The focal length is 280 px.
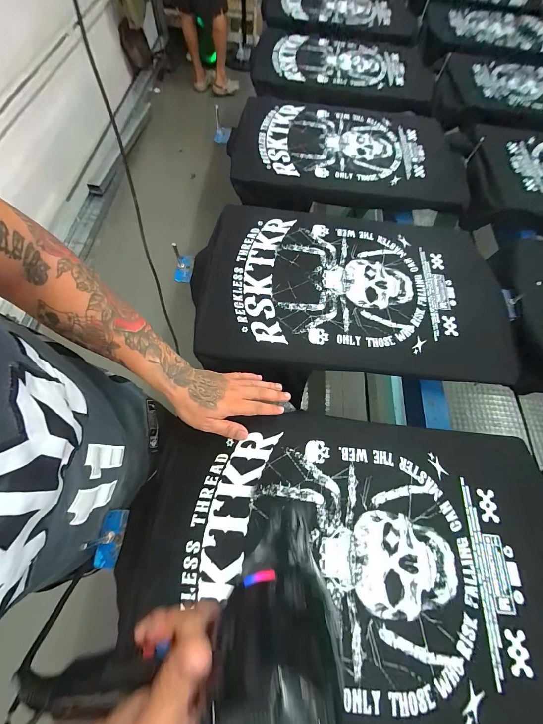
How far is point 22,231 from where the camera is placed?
26.3 centimetres

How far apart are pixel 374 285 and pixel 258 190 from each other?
1.336ft

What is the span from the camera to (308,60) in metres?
1.020

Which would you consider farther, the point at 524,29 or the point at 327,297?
the point at 524,29

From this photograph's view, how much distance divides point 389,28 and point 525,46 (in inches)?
23.88

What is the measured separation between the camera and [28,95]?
4.334 feet

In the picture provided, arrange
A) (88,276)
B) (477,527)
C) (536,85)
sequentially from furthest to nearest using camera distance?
1. (536,85)
2. (477,527)
3. (88,276)

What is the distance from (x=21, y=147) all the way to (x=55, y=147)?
16.4 cm

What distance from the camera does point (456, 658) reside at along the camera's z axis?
1.188 feet

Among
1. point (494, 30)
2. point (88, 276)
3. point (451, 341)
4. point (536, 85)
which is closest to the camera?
point (88, 276)

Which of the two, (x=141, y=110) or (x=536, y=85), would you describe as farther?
(x=141, y=110)

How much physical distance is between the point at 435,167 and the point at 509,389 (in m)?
0.632

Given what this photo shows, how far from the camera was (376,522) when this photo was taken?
16.69 inches

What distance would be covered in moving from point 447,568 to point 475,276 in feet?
1.991

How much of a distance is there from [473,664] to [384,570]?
0.141m

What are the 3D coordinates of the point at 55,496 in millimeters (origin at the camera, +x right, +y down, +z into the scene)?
(-188, 117, 244)

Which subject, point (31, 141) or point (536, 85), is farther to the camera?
point (31, 141)

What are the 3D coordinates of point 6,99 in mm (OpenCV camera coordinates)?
(-1228, -1214, 1295)

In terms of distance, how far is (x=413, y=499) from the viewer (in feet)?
1.440

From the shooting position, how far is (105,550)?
1.310ft

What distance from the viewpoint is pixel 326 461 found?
458 mm

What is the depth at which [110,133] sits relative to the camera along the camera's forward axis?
4.923 ft

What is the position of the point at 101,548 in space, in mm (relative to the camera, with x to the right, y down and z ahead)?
(-242, 267, 400)
